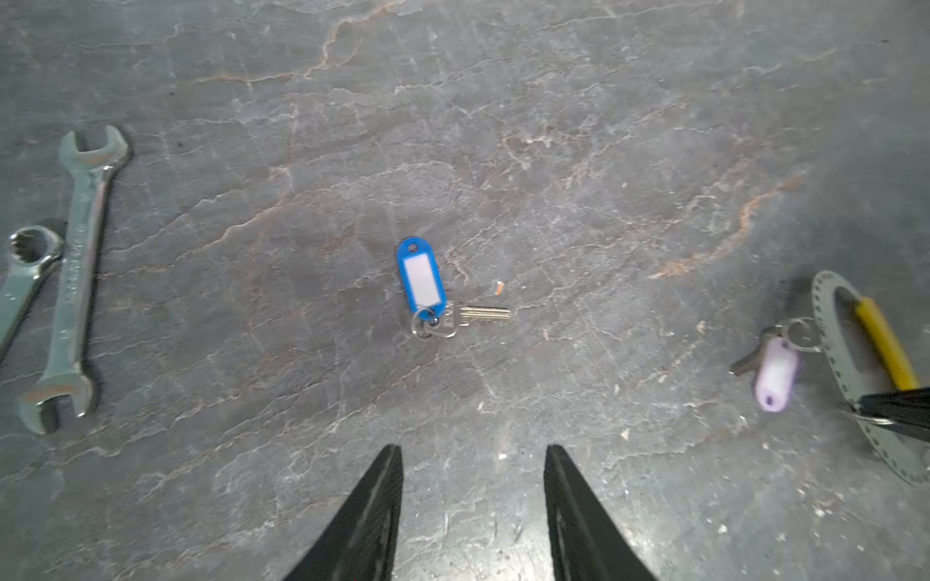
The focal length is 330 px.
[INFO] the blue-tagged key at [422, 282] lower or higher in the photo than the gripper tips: Higher
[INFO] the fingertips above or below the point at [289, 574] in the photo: Above
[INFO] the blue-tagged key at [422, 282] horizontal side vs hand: Left
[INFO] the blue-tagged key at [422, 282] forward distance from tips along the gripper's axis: 4.4 in
